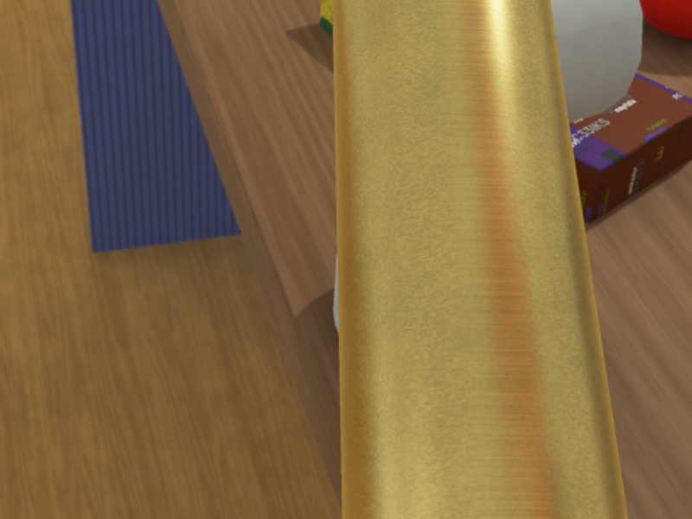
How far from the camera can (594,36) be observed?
1.410 feet

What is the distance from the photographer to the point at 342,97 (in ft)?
1.005

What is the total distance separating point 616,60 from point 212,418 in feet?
3.390

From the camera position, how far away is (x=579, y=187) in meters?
0.587

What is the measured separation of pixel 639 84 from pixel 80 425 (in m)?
0.913

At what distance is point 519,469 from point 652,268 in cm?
35.4

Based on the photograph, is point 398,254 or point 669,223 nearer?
point 398,254

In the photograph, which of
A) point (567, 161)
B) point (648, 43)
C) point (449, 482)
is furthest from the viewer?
point (648, 43)

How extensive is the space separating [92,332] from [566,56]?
1.161m

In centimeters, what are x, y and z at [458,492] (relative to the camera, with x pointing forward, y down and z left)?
(23.0, 4.2, -2.0)

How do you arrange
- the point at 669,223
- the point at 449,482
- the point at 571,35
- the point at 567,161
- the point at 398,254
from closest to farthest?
the point at 449,482, the point at 398,254, the point at 567,161, the point at 571,35, the point at 669,223

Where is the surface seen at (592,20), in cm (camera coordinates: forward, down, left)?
(42.8, -8.0, -8.2)

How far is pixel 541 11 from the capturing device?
31.1cm

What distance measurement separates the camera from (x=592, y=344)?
0.856 ft

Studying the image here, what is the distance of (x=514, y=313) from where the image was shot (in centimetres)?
25.1

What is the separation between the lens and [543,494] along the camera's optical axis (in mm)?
230

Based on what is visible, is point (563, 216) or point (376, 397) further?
point (563, 216)

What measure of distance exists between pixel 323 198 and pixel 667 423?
0.193 metres

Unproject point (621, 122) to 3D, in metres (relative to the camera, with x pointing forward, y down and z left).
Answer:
(0.607, -0.065, -0.130)

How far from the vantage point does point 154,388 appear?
4.744ft

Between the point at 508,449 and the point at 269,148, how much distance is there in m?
0.411

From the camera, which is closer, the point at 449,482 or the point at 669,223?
the point at 449,482

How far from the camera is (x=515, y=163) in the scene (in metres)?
0.273
